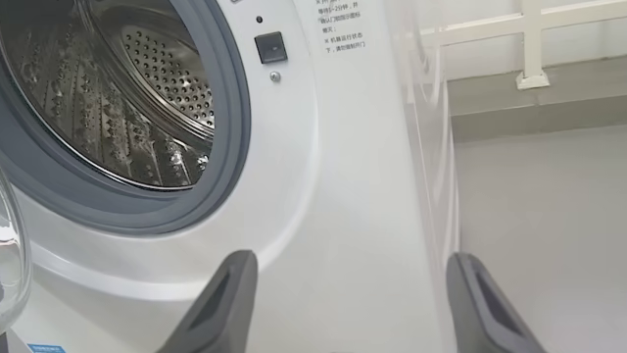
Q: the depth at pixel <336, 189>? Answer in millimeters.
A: 419 mm
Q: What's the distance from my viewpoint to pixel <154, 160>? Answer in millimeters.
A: 816 mm
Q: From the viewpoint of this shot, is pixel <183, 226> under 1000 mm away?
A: yes
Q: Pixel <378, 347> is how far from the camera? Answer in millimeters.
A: 507 mm
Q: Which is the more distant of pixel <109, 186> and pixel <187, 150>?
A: pixel <187, 150>
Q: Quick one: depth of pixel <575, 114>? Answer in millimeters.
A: 1094 mm
